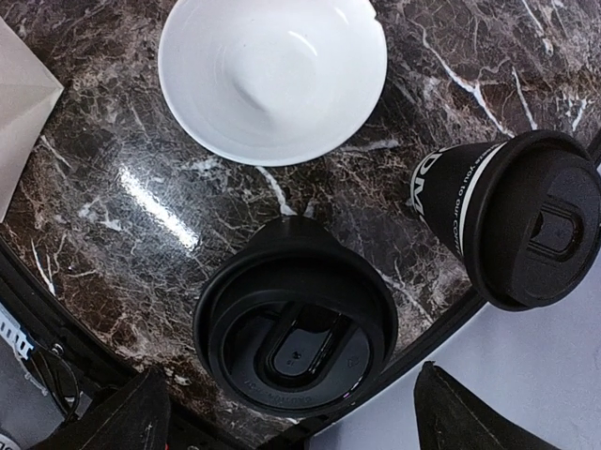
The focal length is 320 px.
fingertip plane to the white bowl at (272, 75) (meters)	0.152
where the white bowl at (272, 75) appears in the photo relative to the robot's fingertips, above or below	above
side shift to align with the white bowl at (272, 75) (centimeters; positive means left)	+1.3
